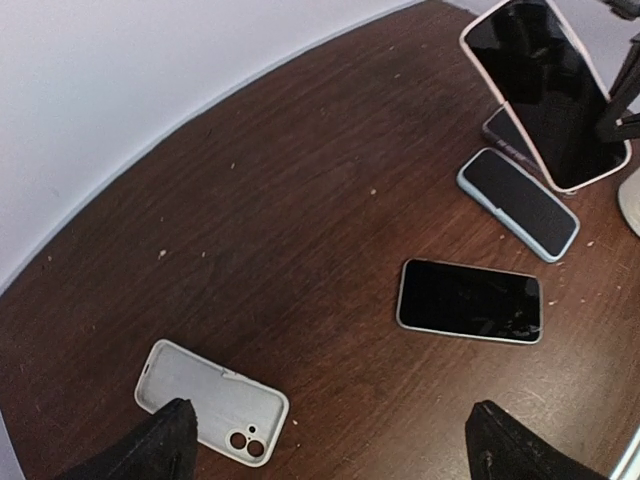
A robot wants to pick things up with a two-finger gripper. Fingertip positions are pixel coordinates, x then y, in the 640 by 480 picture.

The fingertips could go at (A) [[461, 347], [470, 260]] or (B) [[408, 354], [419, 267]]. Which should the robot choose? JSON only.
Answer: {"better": "A", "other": "finger_hits_object"}

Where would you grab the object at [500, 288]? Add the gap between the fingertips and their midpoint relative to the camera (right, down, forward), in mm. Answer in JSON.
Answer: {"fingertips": [[469, 348], [474, 260]], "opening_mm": 90, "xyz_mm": [139, 51, 304]}

